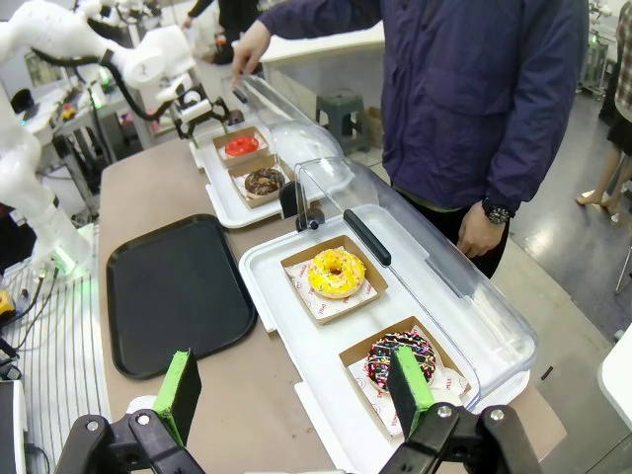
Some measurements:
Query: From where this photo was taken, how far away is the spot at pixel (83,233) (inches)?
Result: approximately 35.8 inches
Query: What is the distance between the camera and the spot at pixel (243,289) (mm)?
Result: approximately 613 millimeters
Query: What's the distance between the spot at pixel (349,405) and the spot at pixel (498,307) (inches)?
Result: approximately 10.5 inches
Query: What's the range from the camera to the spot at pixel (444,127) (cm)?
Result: approximately 58.3 centimeters
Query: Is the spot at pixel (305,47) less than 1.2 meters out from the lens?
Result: no
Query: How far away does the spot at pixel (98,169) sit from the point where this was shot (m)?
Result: approximately 2.219 meters
